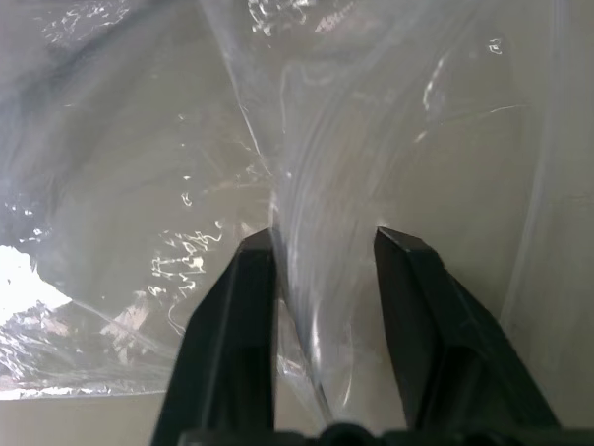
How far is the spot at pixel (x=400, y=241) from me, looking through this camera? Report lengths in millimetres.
85mm

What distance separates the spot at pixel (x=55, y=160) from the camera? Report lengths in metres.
0.152m

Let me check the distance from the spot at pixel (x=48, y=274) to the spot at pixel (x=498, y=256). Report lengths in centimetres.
15.0cm

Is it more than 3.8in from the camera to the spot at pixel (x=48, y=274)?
yes

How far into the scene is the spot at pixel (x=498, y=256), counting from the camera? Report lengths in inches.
3.8in

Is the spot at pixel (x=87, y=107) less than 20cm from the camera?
yes

